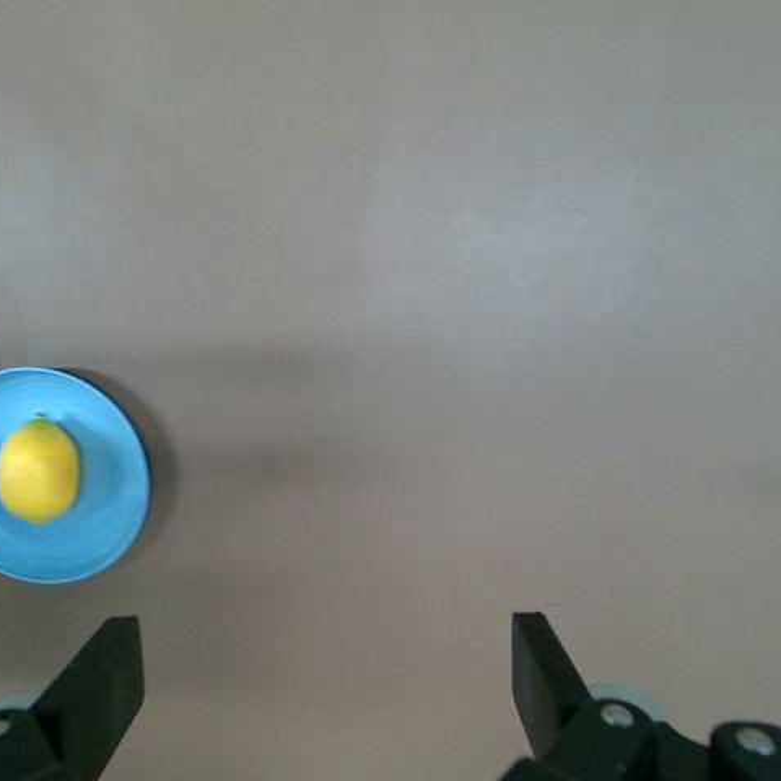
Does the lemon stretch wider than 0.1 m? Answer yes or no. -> no
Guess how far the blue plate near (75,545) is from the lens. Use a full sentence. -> From the look of it, the blue plate near (75,545) is 0.570 m from the camera.
